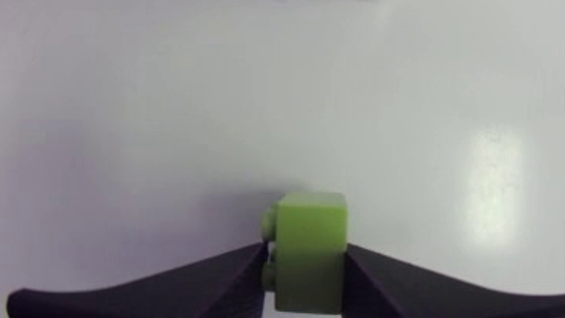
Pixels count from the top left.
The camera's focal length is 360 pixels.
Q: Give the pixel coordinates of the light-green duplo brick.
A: (310, 251)
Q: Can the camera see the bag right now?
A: no
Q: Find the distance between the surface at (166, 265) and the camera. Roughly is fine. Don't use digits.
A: fourteen centimetres
